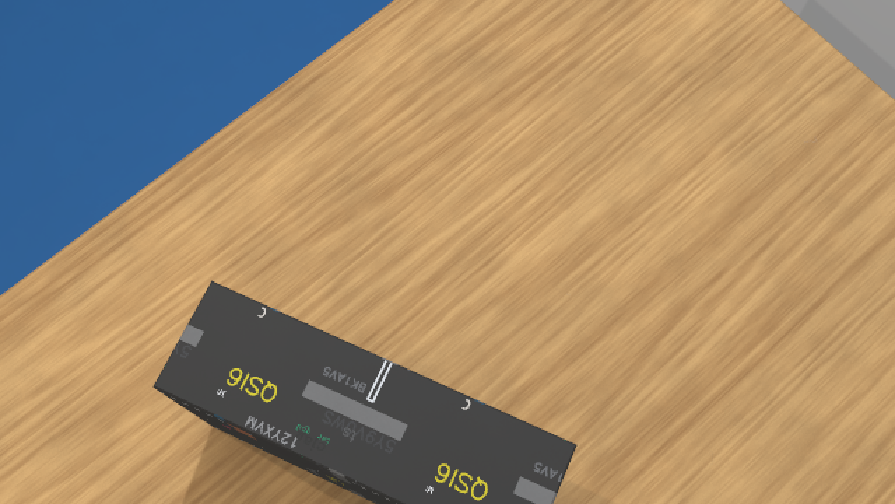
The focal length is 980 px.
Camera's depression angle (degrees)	71
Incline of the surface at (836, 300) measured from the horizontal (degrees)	0
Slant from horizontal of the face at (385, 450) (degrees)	0
